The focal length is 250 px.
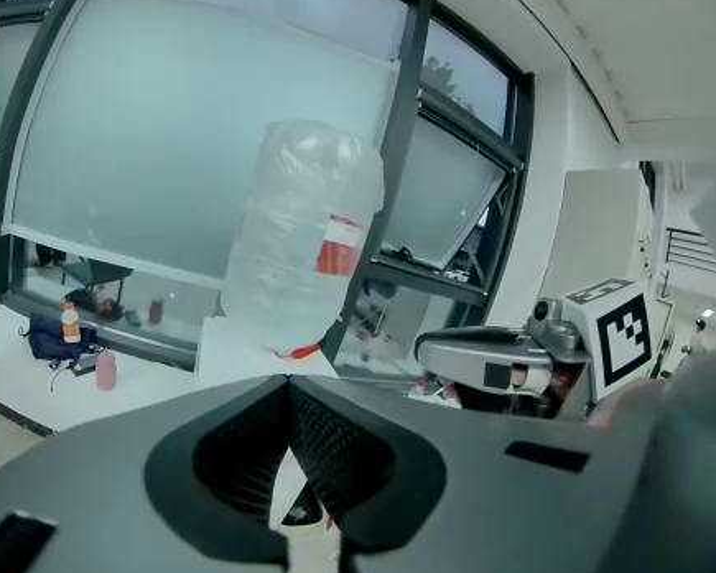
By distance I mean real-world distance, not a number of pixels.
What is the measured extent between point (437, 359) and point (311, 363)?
41.6cm

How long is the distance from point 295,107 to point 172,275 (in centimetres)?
92.3

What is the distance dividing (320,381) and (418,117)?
147.8cm

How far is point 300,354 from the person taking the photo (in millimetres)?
542

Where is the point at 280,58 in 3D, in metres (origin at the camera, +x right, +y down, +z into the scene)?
(-0.282, -0.992, 0.778)

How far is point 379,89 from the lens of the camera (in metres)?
1.009

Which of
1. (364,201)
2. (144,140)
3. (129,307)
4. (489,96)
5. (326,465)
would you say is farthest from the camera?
(489,96)

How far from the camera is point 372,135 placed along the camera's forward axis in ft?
3.488

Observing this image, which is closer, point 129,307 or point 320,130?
point 320,130

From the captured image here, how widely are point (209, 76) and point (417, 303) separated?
1.731m

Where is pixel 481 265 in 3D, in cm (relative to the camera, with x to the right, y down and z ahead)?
(80.9, -11.9, 162.0)

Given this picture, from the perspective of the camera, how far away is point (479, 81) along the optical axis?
129.7 cm

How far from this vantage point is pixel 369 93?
3.262ft

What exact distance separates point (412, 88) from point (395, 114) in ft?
0.632

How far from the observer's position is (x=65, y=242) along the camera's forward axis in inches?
23.44

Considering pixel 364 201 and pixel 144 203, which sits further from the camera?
pixel 144 203

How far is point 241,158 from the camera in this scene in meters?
0.854

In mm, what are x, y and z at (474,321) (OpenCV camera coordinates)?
(748, 232, 1604)

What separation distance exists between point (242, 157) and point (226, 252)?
419 millimetres

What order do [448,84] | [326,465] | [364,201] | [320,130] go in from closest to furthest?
1. [326,465]
2. [320,130]
3. [364,201]
4. [448,84]

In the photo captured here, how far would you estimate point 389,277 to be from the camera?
1.274 meters

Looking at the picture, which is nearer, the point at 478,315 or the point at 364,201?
the point at 364,201

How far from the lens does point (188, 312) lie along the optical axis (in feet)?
3.446
